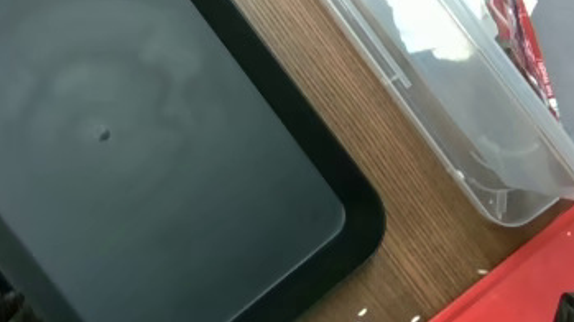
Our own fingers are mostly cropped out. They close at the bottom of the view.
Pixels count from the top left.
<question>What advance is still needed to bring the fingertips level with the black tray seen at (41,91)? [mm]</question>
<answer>Something like 196 millimetres.</answer>
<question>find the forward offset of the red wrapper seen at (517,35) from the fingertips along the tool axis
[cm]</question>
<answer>19.6 centimetres forward.</answer>
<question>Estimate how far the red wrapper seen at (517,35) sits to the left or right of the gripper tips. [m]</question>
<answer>Approximately 0.112 metres right.</answer>
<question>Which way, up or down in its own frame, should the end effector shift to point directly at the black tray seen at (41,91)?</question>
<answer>It's down.</answer>
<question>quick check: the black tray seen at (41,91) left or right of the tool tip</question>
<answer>Left.</answer>
